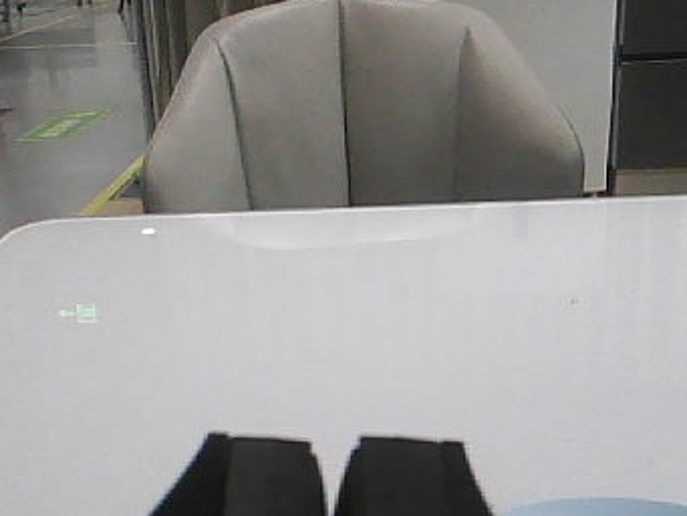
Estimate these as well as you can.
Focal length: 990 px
1. How far back from the lens is the spot at (160,476)? Answer in centimeters. Roughly is fine. Reply in plain English.
About 49 cm.
2. How far back from the lens is the spot at (131,369)? Answer in centimeters. Roughly is fine. Reply in plain English.
About 61 cm.
3. How far back from the lens is the spot at (679,222)? Answer in centimeters. Roughly is fine. Reply in plain English.
About 83 cm.
